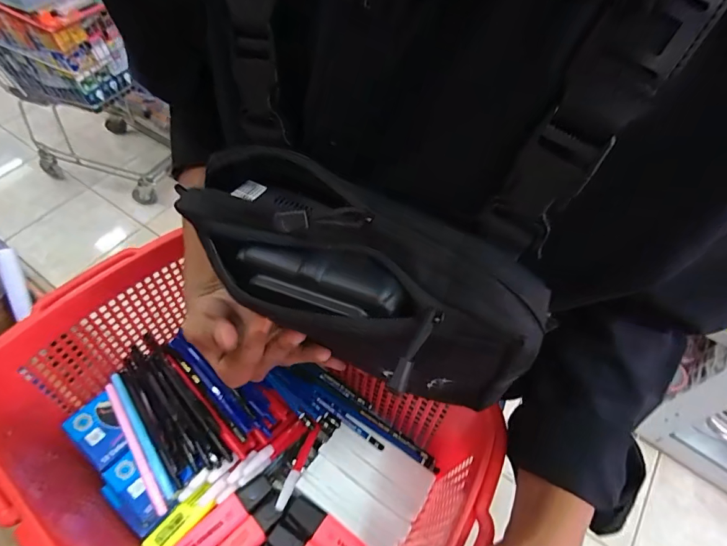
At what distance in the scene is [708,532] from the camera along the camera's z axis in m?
1.099

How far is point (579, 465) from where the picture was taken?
0.867 ft

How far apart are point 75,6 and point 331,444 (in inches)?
59.79

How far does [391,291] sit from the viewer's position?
0.237 metres

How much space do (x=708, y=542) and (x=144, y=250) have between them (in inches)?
59.02

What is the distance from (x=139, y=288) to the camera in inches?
17.40

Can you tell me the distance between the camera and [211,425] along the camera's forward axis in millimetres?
420

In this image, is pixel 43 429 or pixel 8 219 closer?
pixel 43 429

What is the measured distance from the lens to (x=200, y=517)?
39.3 cm

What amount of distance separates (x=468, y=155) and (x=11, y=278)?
1.132m

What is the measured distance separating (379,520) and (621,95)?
0.391 meters

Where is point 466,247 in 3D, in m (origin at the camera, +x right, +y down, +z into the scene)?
(0.056, -0.014, 0.224)

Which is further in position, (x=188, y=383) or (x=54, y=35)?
(x=54, y=35)

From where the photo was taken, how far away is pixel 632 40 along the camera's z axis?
0.544 feet

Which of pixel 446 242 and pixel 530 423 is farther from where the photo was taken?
pixel 530 423

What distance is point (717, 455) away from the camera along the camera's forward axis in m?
1.146

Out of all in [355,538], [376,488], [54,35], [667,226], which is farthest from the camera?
[54,35]

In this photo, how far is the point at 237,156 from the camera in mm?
270

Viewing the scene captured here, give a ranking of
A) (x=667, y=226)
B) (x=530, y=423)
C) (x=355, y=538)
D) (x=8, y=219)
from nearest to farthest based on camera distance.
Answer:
(x=667, y=226) < (x=530, y=423) < (x=355, y=538) < (x=8, y=219)

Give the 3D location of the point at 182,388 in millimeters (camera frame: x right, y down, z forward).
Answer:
(-189, 121, 436)

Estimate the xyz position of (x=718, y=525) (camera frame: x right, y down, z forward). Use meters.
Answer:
(0.939, 0.668, 1.101)

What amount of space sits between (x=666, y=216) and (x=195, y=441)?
42.8cm

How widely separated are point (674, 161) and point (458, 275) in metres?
0.111
